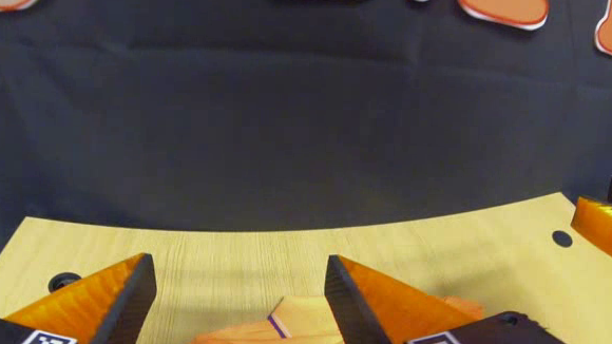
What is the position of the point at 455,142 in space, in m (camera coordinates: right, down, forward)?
(0.229, -0.041, 0.479)

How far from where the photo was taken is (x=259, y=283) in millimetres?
455

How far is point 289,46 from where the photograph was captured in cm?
34.3

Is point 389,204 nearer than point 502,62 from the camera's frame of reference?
No

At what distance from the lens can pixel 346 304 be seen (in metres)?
0.124

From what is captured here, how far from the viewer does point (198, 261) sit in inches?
18.74

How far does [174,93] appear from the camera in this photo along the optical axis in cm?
36.0

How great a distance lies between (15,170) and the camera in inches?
15.58

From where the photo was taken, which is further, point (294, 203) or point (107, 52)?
point (294, 203)

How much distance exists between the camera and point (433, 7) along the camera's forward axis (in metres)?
0.332

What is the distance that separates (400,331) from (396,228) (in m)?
0.511

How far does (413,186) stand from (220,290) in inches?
13.41

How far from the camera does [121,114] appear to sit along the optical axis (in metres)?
0.367

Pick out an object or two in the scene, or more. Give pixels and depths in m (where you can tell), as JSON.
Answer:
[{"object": "pale wooden table", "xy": [210, 261], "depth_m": 0.481}, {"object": "tabletop", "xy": [561, 239]}]

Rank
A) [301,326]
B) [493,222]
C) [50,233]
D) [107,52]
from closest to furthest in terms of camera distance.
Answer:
[107,52], [301,326], [50,233], [493,222]

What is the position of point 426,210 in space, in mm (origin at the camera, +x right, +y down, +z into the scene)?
(222, 84, 589)

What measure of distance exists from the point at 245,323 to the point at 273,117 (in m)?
0.300

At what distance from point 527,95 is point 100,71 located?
23.99 inches
